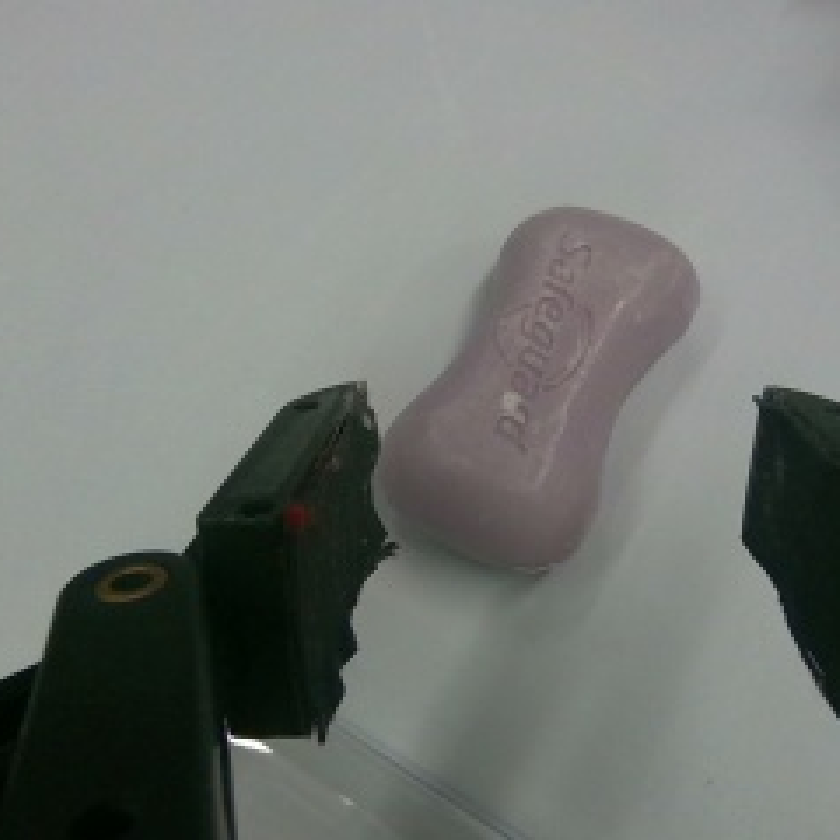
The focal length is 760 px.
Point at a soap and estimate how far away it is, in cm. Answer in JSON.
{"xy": [547, 393], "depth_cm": 16.7}
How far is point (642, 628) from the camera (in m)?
0.176
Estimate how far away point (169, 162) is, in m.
0.246
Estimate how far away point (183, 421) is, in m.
0.206
